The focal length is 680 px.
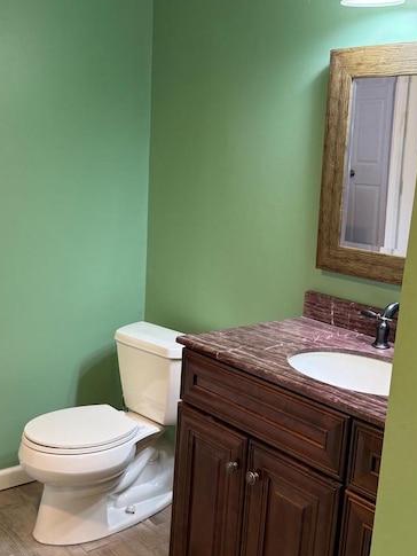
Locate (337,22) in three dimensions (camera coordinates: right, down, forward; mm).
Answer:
(407, -807, 2201)

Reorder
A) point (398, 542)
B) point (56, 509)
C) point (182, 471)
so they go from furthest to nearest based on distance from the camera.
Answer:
point (56, 509), point (182, 471), point (398, 542)

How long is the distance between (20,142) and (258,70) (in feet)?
3.08

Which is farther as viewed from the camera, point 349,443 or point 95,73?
point 95,73

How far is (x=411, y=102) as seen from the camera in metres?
2.01

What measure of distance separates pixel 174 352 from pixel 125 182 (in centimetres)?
84

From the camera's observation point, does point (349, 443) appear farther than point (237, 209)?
No

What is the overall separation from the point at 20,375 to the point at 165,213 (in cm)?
91

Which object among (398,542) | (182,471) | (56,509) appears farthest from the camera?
(56,509)

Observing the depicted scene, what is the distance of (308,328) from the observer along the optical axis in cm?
222

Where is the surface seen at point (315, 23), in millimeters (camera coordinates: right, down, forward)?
(348, -828, 2267)

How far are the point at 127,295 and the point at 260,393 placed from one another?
1416mm

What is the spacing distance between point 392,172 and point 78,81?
134cm

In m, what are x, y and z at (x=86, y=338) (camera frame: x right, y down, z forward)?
(-0.53, 0.27, 2.97)

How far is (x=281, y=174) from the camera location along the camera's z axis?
8.00ft

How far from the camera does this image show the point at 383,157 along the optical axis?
210cm

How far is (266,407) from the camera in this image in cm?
174

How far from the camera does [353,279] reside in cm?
223

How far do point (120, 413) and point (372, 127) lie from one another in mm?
1378

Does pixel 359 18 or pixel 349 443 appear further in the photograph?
pixel 359 18

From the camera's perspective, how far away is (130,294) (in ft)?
10.1

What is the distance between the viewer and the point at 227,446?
1858 mm

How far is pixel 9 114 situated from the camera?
8.48ft
